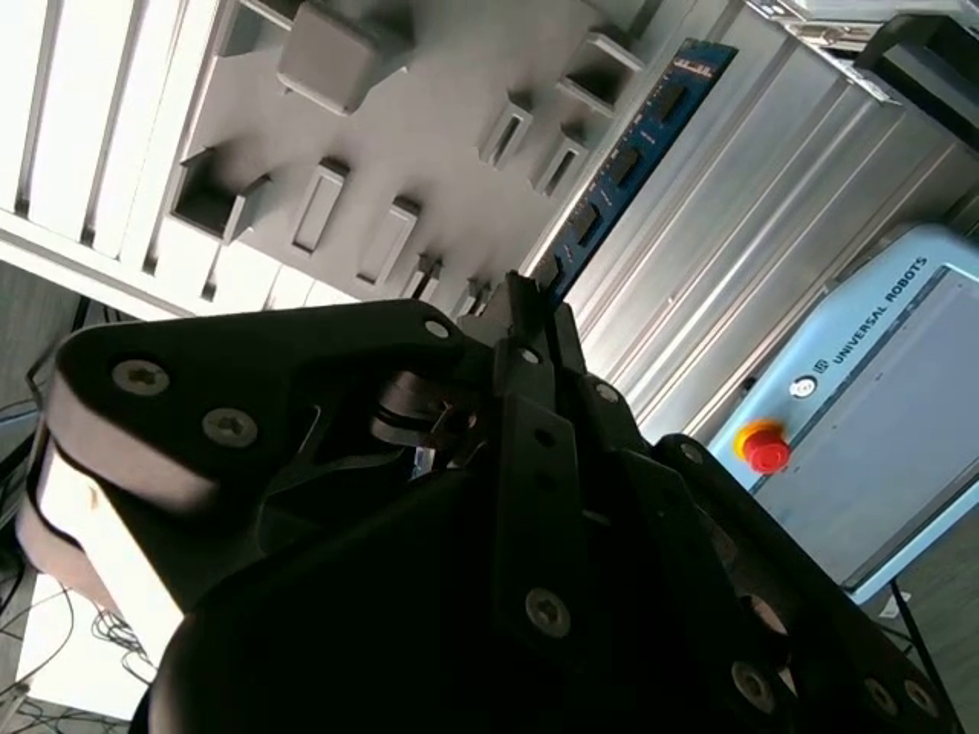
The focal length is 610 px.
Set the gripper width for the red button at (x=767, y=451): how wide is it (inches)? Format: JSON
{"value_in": 1.1}

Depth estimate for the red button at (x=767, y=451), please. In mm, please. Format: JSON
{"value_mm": 405}

